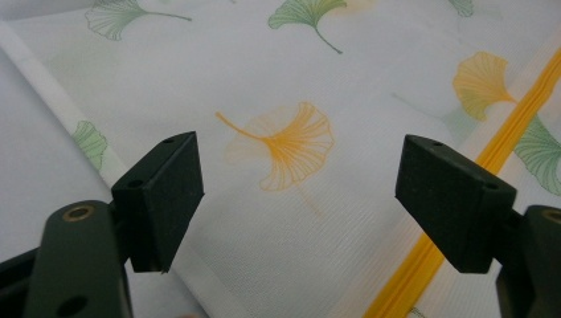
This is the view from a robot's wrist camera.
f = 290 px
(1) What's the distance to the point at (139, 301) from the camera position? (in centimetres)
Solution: 10.4 centimetres
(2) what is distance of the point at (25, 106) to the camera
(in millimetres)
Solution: 143 millimetres
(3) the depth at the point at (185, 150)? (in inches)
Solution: 3.5 inches
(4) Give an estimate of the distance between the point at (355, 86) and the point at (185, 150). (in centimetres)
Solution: 11.0 centimetres
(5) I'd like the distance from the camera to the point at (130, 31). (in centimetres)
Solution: 17.4 centimetres
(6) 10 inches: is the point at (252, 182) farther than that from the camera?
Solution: No
